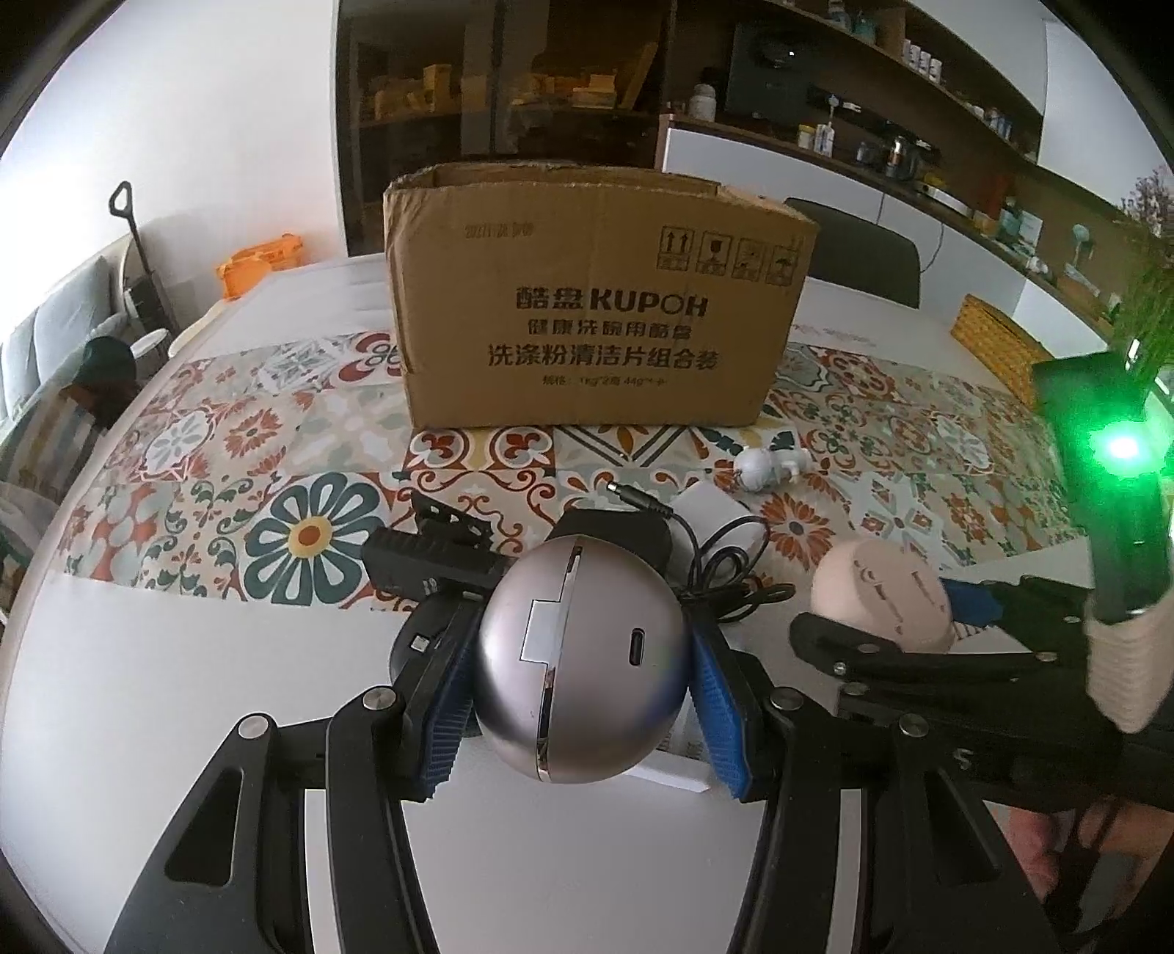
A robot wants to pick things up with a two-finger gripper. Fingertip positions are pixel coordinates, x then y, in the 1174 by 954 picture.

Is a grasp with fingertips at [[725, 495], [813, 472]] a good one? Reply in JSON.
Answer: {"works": true}

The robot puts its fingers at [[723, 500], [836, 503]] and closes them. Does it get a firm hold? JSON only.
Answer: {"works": false, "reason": "slips"}

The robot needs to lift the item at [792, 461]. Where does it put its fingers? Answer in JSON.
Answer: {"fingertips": [[711, 478], [821, 481]]}

